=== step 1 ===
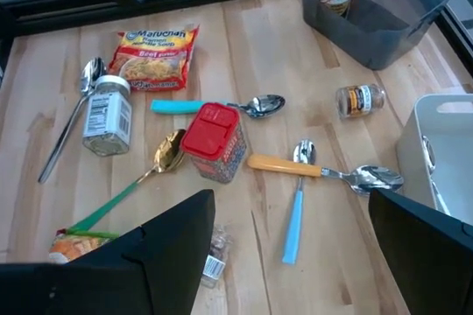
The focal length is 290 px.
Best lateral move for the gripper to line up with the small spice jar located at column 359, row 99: right.
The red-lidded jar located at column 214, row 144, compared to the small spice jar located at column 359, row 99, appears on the left side in the image.
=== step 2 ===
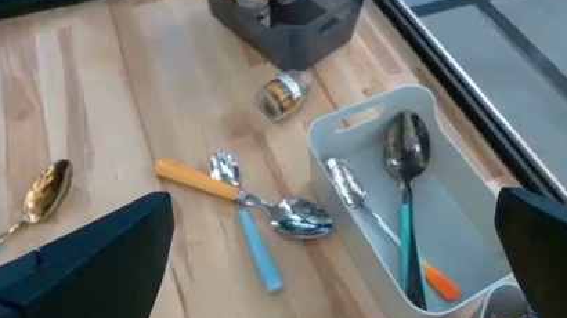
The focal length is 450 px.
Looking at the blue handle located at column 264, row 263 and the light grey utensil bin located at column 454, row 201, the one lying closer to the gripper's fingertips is the blue handle.
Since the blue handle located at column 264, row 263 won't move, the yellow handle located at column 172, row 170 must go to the right in the image to meet it.
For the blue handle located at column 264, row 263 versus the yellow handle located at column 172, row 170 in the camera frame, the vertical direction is down.
